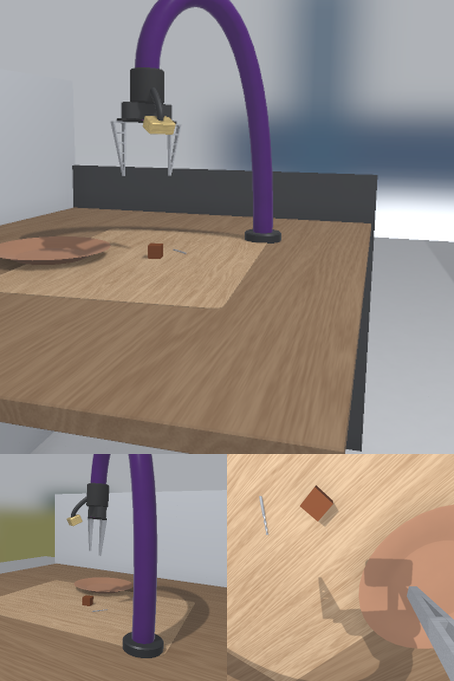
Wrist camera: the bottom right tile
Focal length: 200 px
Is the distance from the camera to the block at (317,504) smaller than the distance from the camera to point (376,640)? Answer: yes
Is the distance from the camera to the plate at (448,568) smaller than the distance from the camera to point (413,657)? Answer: yes
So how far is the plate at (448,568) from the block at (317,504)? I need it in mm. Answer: about 213 mm
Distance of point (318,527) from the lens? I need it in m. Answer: about 0.260 m
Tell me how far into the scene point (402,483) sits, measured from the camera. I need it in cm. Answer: about 24.2 cm
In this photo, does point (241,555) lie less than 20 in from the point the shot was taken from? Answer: yes
